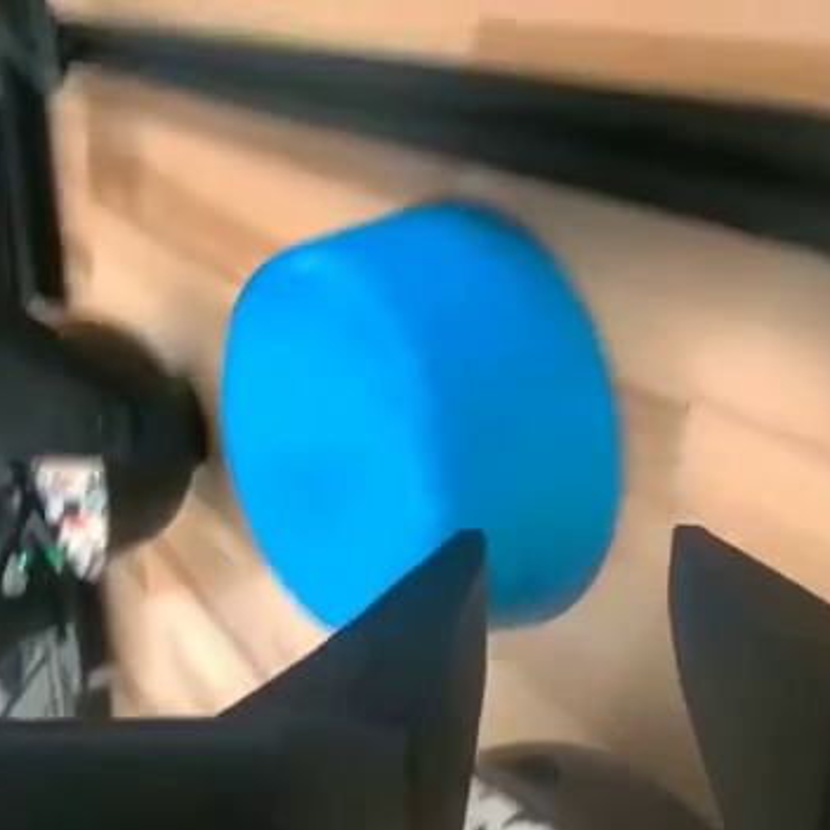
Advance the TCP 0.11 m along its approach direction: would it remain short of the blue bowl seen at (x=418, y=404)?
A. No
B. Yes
A.
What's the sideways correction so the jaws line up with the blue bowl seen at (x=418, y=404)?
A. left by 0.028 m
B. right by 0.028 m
A.
